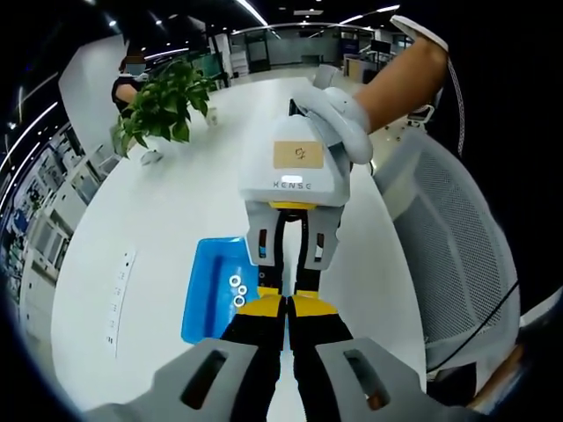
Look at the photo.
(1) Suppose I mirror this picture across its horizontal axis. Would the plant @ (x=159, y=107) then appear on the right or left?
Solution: left
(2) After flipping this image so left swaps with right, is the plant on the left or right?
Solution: right
